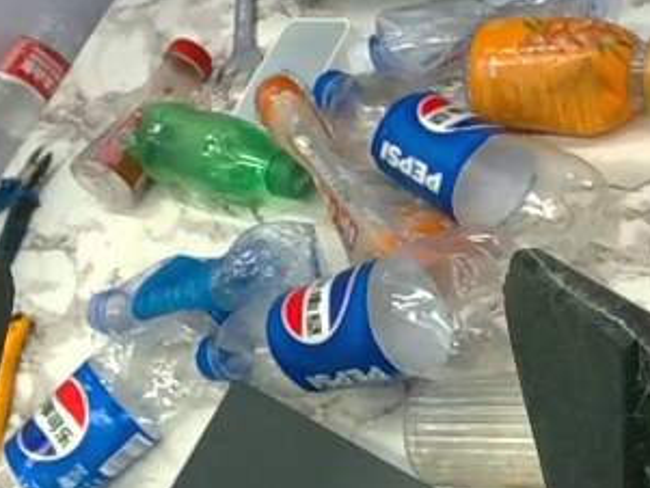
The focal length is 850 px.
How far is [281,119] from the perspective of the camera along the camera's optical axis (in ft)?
1.645

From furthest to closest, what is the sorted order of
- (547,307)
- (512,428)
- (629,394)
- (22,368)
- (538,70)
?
(22,368), (538,70), (512,428), (547,307), (629,394)

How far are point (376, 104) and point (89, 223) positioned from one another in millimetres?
295

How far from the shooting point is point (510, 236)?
0.433m

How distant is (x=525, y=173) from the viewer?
42.9 centimetres

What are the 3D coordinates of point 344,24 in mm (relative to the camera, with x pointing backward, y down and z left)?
(-618, -163, -14)

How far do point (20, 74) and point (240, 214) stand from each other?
1.178 ft

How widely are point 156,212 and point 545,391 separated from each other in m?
0.557

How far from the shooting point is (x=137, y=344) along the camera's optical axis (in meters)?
0.537

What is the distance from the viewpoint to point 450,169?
0.454 metres

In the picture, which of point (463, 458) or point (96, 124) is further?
point (96, 124)

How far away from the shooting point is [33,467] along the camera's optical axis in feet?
1.713

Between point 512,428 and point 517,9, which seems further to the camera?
point 517,9

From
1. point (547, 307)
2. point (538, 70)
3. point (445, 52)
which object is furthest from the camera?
point (445, 52)

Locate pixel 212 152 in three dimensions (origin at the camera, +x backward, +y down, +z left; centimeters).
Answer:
(-58.5, -6.4, 7.8)

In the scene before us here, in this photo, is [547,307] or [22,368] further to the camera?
[22,368]

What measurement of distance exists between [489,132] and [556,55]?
54 mm

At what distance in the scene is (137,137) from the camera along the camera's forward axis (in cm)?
63.3

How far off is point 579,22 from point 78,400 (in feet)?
1.206

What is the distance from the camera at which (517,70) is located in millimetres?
461

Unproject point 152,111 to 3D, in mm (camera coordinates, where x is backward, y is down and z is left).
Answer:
(-631, -101, 131)

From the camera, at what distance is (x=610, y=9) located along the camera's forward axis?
46.6 centimetres

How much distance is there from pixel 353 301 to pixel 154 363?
0.185 metres
